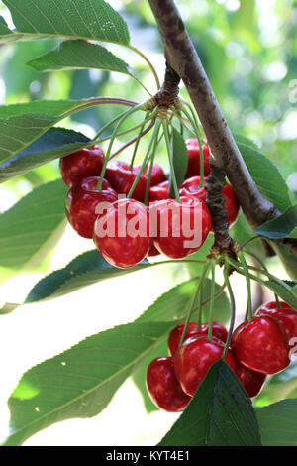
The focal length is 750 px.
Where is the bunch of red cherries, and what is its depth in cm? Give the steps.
Position in the image: (135, 206)
Opposite edges: (67, 196), (236, 218)
Span in the image = sqrt((236 - 67)^2 + (218 - 196)^2) = 170 px
Physical span: about 6.2 cm
Depth = focal length * physical span / span in the image = 750 * 6.2 / 170 = 27.4 cm
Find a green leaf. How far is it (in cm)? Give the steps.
Position in the image: (79, 58)
Opposite edges: (29, 61), (127, 64)
Span in the image = sqrt((127 - 29)^2 + (64 - 61)^2) = 98 px
Physical span: about 3.8 cm
Depth = focal length * physical span / span in the image = 750 * 3.8 / 98 = 29.1 cm
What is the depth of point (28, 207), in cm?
34.5
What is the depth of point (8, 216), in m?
0.347
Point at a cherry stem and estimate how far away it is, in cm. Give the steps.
Position in the image: (232, 309)
Opposite edges: (224, 357), (228, 264)
Span in the image = sqrt((228 - 224)^2 + (357 - 264)^2) = 93 px
Physical span: about 3.5 cm
Depth = focal length * physical span / span in the image = 750 * 3.5 / 93 = 28.2 cm
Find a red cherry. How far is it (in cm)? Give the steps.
Position in the image: (123, 233)
Opposite edges: (120, 267), (127, 199)
Span in the image = sqrt((127 - 120)^2 + (267 - 199)^2) = 68 px
Physical span: about 2.3 cm
Depth = focal length * physical span / span in the image = 750 * 2.3 / 68 = 25.4 cm
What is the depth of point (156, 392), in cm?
28.7
